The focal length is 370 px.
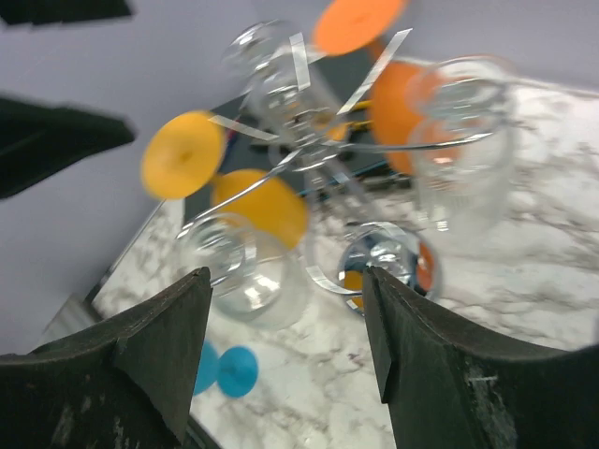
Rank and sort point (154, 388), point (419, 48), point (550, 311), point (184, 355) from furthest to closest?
point (419, 48), point (550, 311), point (184, 355), point (154, 388)

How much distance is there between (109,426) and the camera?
71 millimetres

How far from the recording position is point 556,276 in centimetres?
44.7

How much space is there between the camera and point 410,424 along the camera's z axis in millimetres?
88

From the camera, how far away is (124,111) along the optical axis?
2.311 ft

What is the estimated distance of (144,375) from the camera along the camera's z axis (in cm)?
8.7

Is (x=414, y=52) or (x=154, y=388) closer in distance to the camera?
(x=154, y=388)

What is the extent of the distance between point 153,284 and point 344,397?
1.381 feet

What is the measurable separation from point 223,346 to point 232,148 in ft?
1.190

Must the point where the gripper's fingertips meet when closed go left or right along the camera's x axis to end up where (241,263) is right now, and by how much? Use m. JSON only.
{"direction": "left", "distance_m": 0.031}

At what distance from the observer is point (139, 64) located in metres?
0.691

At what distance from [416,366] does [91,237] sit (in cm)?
81.1

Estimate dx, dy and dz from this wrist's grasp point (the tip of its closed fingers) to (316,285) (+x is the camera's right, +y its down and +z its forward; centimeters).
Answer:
(2.8, 7.1, 41.8)

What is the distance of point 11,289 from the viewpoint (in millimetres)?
674

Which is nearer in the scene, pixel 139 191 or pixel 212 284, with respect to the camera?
pixel 212 284

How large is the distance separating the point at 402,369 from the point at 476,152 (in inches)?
6.68

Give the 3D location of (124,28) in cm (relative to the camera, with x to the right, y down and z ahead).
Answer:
(-31.7, -35.6, 64.8)

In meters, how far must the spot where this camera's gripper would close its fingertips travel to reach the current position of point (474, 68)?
0.168

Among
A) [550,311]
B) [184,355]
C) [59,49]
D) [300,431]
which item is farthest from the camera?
[59,49]

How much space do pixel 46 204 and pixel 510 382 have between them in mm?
791

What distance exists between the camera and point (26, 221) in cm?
64.8

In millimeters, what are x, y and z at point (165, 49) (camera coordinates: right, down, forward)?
(-271, -351, 717)

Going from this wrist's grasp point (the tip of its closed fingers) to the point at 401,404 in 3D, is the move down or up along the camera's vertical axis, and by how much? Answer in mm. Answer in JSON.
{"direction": "down", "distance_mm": 27}

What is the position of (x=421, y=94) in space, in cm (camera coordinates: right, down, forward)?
(7.6, -8.5, 23.3)

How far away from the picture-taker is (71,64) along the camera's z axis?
60.9cm

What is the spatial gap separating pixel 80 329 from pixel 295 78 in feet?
2.245
